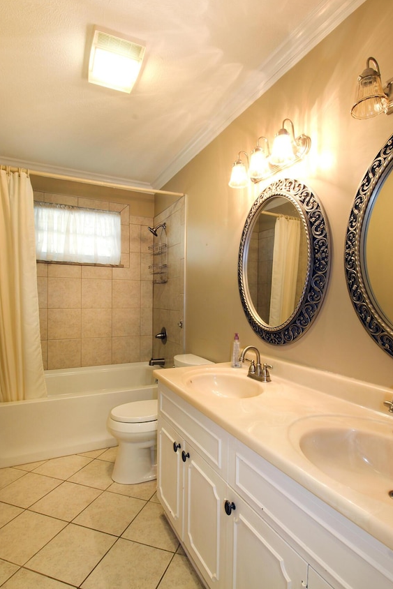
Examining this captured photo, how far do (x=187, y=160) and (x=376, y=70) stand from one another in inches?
70.4

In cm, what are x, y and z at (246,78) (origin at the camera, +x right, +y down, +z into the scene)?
(28, -119, 179)

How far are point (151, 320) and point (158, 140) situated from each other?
191cm

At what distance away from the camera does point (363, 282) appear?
3.84 ft

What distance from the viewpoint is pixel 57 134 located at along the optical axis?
248cm

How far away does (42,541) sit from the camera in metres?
1.55

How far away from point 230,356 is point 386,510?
1.51 m

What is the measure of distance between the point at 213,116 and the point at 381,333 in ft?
5.88

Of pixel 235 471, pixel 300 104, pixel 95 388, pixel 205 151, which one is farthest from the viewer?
pixel 95 388

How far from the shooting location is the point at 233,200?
2.06 meters

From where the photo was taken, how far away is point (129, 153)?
2.80 metres

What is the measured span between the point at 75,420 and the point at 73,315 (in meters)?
1.17

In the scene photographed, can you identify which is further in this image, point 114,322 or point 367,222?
point 114,322

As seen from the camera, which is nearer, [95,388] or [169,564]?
[169,564]

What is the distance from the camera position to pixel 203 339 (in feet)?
8.00

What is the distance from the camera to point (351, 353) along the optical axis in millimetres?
1234

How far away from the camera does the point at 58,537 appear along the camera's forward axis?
5.18 ft

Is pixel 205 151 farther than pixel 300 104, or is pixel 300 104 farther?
pixel 205 151

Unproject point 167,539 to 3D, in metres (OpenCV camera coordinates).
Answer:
(-0.15, 1.25, 1.57)

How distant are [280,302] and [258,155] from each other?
79 cm

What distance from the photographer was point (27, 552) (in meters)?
1.48

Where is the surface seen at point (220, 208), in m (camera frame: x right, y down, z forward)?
(0.16, -0.60, 2.21)

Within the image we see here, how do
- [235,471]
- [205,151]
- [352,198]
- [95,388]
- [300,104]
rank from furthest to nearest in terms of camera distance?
[95,388], [205,151], [300,104], [352,198], [235,471]
